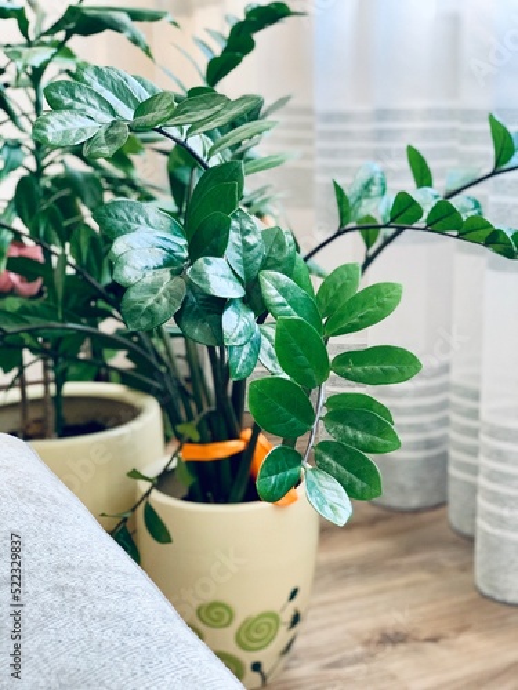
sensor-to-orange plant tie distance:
1.79 metres
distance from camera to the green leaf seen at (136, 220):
1.44 metres
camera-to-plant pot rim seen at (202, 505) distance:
1.76 metres
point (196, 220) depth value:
1.45 metres
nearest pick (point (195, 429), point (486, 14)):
point (195, 429)
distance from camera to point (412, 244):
2.33 metres
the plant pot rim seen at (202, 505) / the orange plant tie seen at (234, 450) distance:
0.08 metres
